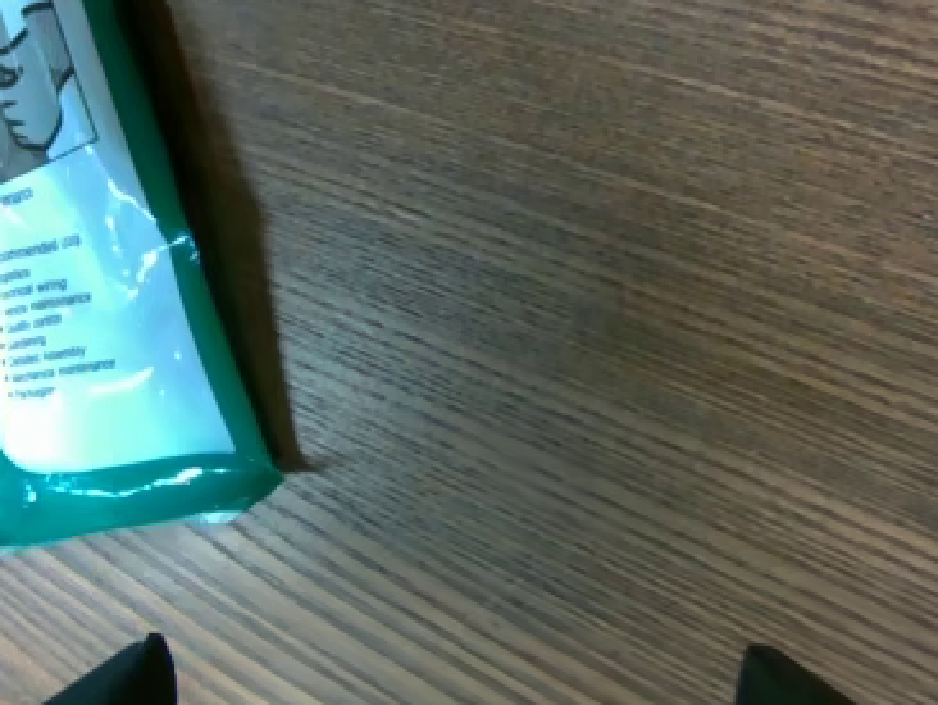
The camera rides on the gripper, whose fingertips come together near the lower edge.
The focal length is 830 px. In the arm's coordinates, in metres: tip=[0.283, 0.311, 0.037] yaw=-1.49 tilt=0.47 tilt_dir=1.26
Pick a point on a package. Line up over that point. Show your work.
Package: at (19, 398)
Where the gripper would land: (581, 523)
Offset right in the picture ~ -0.120 m
Offset up in the picture ~ 0.010 m
Picture right, in the arm's axes = (cos(yaw), sin(yaw)) = (cos(-1.49), sin(-1.49)) = (0.081, -0.997)
Picture up, in the arm's axes = (-sin(yaw), cos(yaw)) = (0.997, 0.081)
Move = offset right * picture right + offset up * picture up = -0.120 * (0.081, -0.997) + 0.010 * (0.997, 0.081) = (0.000, 0.120) m
Goal = tip + move = (0.283, 0.311) + (0.000, 0.120) = (0.283, 0.431) m
Distance to move = sqrt(0.000**2 + 0.120**2) = 0.120 m
Already lined up (within 0.02 m)? 0.120 >= 0.02, so no
